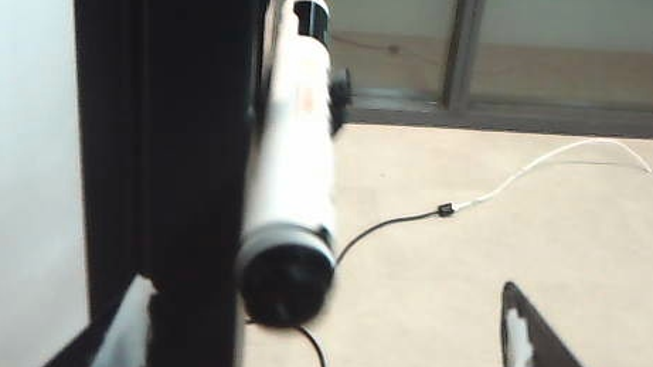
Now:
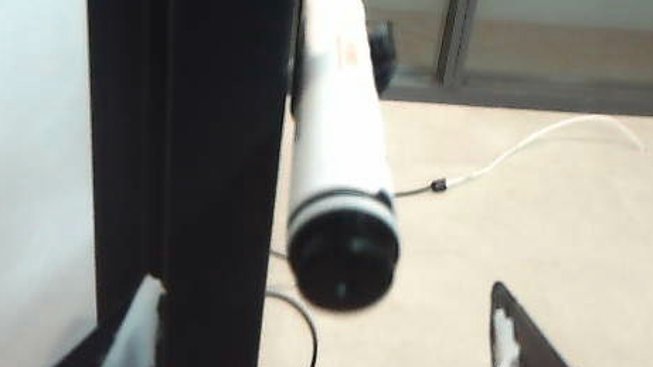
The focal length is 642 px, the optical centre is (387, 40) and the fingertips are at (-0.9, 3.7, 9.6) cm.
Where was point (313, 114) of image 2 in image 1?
[267, 156]
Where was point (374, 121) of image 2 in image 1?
[324, 161]
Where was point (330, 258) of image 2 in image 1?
[275, 284]
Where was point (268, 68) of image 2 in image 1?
[231, 115]
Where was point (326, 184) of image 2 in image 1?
[272, 219]
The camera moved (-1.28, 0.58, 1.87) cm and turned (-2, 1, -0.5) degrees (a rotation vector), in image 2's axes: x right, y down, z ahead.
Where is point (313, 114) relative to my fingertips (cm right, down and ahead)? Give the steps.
In image 1: (267, 156)
Lens distortion: small
Without the rotation = (267, 156) rotated by (2, -1, 0.5) degrees = (255, 132)
Shift in x = 255 - 313 = -58 px
Pixels from centre = 255 - 387 = -132 px
Depth = (focal length * move right - pixels from centre * move ahead) / shift = (642 * (-1.28) - (-132) * 1.87) / (-58) = (-821.76 - (-246.84)) / (-58) = -574.92 / (-58) = 9.9 cm
Right of the camera = (x - centre x) * depth / focal length = (313 - 387) * 9.9 / 642 = -1.1 cm
Down from the camera = (y - centre y) * depth / focal length = (114 - 40) * 9.9 / 642 = 1.1 cm
Offset = (right, down, depth) - fingertips = (-1.1, 1.1, 9.9) - (-0.9, 3.7, 9.6) = (-0.2, -2.6, 0.3) cm
Is that point where the fingertips would close? no
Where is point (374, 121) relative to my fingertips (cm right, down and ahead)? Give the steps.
In image 1: (324, 161)
Lens distortion: small
Without the rotation = (324, 161) rotated by (2, -1, 0.5) degrees = (312, 138)
Shift in x = 312 - 374 = -62 px
Pixels from centre = 312 - 387 = -75 px
Depth = (focal length * move right - pixels from centre * move ahead) / shift = (642 * (-1.28) - (-75) * 1.87) / (-62) = (-821.76 - (-140.25)) / (-62) = -681.51 / (-62) = 11.0 cm
Right of the camera = (x - centre x) * depth / focal length = (374 - 387) * 11.0 / 642 = -0.2 cm
Down from the camera = (y - centre y) * depth / focal length = (121 - 40) * 11.0 / 642 = 1.4 cm
Offset = (right, down, depth) - fingertips = (-0.2, 1.4, 11.0) - (-0.9, 3.7, 9.6) = (0.7, -2.3, 1.4) cm
Is that point where the fingertips would close? no
